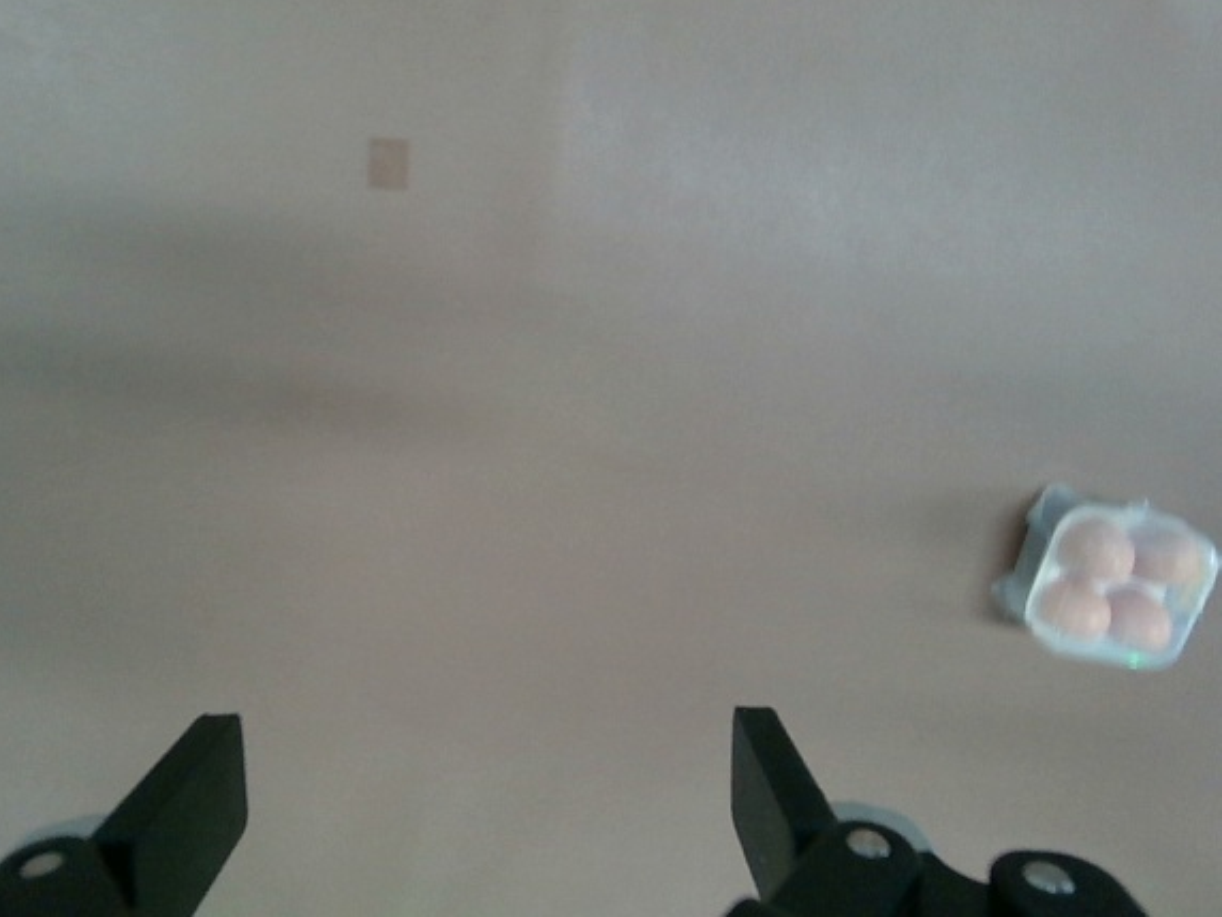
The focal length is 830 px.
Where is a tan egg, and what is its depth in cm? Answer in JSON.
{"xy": [1097, 548], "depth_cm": 55.0}
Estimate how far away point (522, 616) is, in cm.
58.7
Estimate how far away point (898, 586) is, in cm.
59.7
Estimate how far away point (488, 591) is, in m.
0.581
